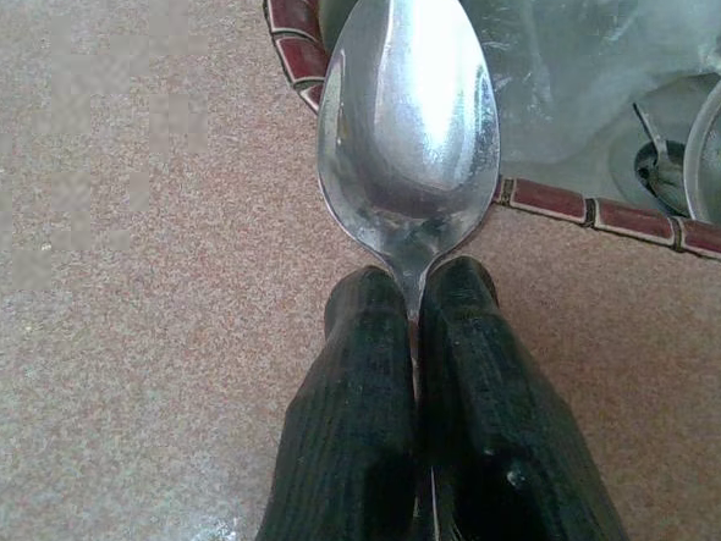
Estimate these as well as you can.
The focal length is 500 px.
What's the depth of the spot at (472, 166) in this frame?
A) 5.2 centimetres
B) 2.5 centimetres
C) 11.0 centimetres
D) 1.2 centimetres
Answer: C
Tell me how far it is between the spot at (88, 127) and the spot at (636, 492).
A) 31.3 centimetres
B) 14.3 centimetres
Answer: B
Quick one: depth of the spot at (168, 390)?
A) 56.8 centimetres
B) 9.6 centimetres
C) 17.3 centimetres
D) 31.4 centimetres
Answer: B
Checking: how far is the spot at (568, 224) from the spot at (475, 351)?
A) 3.3 centimetres
B) 1.9 centimetres
C) 5.6 centimetres
Answer: C
how far away is the spot at (636, 492) from the camera in this shot
A) 15.6 centimetres
B) 5.0 centimetres
C) 8.8 centimetres
Answer: C
Depth reading at the spot at (568, 224)?
A) 10.9 centimetres
B) 15.9 centimetres
C) 5.1 centimetres
D) 7.5 centimetres
Answer: A
How much distance separates the camera from the spot at (475, 351)?
A) 6.8 centimetres
B) 13.4 centimetres
Answer: A
